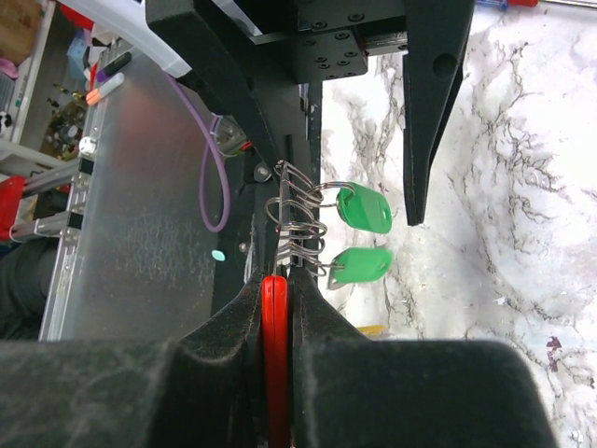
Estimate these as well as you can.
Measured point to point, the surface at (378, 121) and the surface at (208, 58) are 30.4 centimetres apart.
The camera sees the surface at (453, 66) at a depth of 12.3 centimetres.
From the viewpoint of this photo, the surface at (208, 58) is 13.3 centimetres away.
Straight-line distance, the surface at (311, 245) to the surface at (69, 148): 236.6 centimetres.
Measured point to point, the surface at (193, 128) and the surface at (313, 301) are 55.2 centimetres apart.
